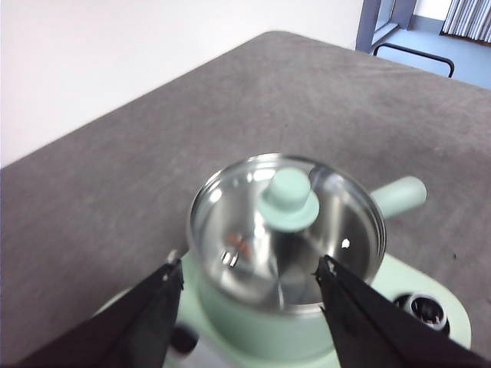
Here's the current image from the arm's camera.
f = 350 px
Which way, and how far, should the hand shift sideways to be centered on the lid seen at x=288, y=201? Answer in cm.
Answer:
It comes to 2.6 centimetres right.
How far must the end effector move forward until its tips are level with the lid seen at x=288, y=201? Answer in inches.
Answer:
I'd say 5.2 inches.
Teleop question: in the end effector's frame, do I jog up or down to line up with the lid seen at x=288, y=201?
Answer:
Go down.
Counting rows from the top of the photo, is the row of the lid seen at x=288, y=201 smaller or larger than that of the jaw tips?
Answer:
The row number is smaller for the lid seen at x=288, y=201.
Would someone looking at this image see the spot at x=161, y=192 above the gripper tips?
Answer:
Yes.
